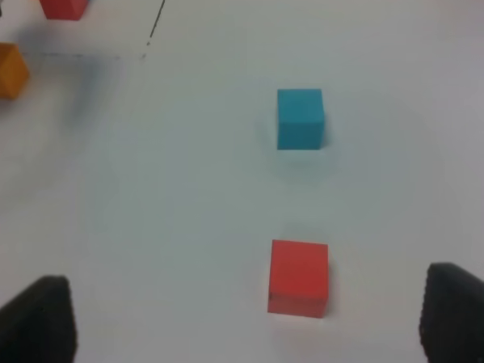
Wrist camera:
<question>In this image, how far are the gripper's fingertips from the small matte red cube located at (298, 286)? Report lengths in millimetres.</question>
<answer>219mm</answer>
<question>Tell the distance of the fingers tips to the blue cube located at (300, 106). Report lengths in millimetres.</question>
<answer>331mm</answer>
